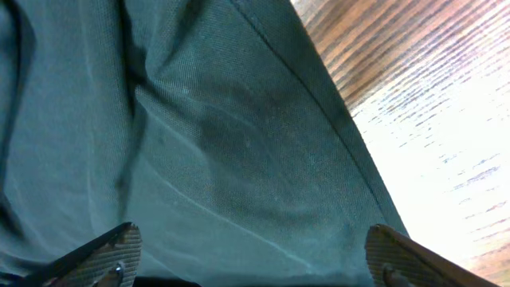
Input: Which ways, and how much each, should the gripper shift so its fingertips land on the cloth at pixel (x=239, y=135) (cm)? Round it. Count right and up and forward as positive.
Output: (-1, 2, 6)
